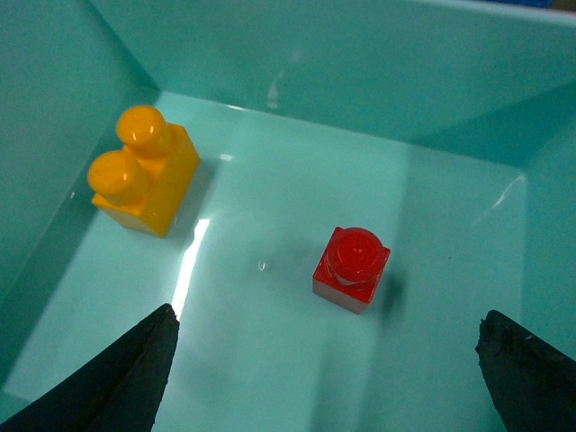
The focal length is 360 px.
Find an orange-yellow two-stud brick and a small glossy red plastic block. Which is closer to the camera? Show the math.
Orange-yellow two-stud brick: pixel (144, 179), depth ≈ 19.6 cm
Small glossy red plastic block: pixel (352, 268), depth ≈ 16.2 cm
Depths: 16.2 < 19.6
Closer to the camera: small glossy red plastic block
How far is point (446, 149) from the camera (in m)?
0.244
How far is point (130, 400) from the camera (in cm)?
7.3
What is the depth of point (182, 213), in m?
0.237
